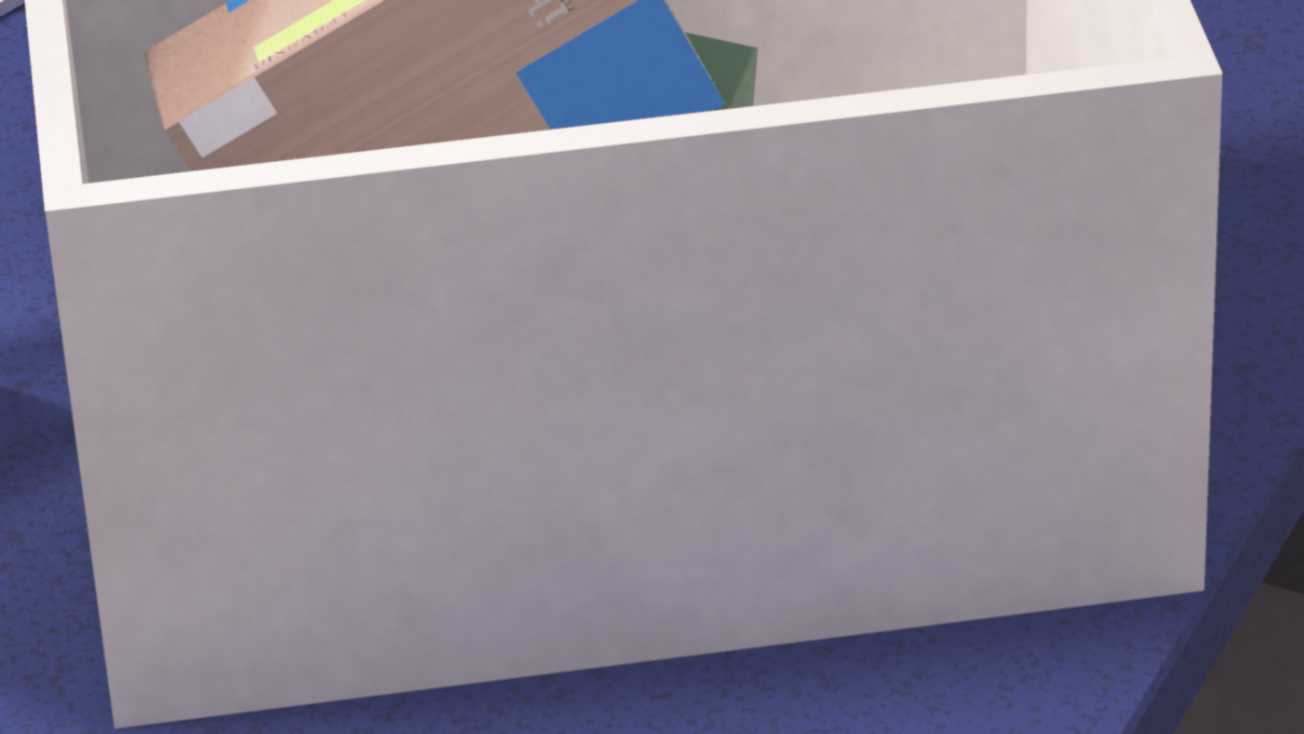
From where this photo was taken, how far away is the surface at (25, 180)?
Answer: 157cm
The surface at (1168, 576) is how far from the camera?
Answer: 138cm
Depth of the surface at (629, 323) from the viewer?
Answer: 130cm
